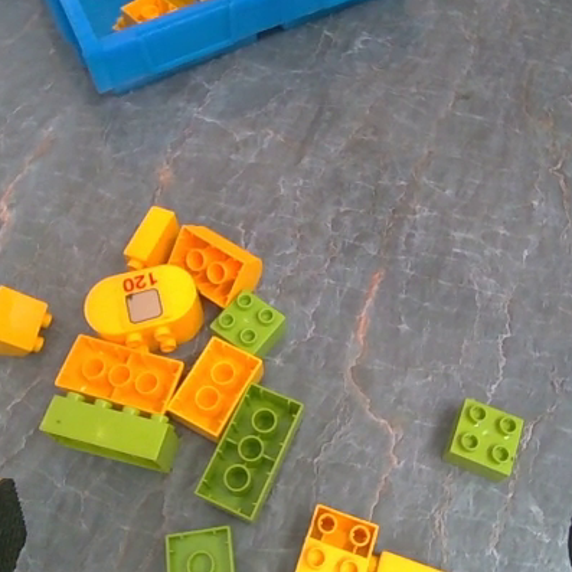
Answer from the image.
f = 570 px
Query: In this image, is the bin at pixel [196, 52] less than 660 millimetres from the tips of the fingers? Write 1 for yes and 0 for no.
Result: 1
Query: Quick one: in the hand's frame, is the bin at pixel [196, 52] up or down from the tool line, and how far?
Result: 52 millimetres up
